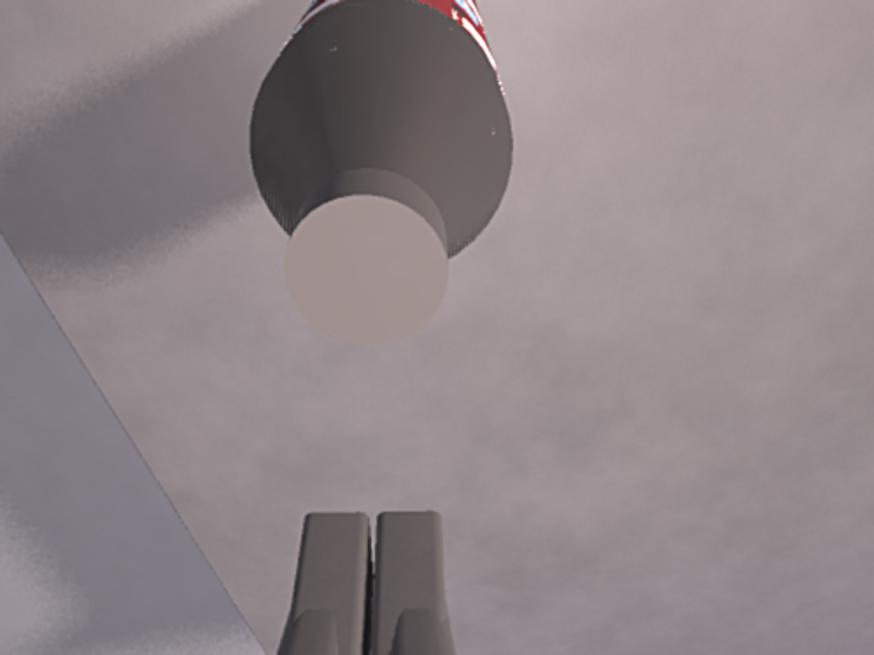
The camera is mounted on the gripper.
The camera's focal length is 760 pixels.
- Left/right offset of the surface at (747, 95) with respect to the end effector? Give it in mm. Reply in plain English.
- In the left-right direction, the surface at (747, 95) is displaced from the claw by 144mm right.
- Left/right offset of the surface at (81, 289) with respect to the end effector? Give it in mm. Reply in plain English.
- In the left-right direction, the surface at (81, 289) is displaced from the claw by 157mm left.
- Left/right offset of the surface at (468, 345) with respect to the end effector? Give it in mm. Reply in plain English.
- In the left-right direction, the surface at (468, 345) is displaced from the claw by 35mm right.
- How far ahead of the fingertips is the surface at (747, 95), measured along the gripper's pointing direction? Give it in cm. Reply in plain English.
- Looking down the gripper's axis, the fingertips are behind the surface at (747, 95) by 25.2cm.
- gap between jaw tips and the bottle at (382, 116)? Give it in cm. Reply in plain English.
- Distance from the claw tips to the bottle at (382, 116) is estimated at 9.1cm.
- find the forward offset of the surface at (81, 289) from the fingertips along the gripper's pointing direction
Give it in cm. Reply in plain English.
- The approach depth from the fingertips to the surface at (81, 289) is about 25.5cm.
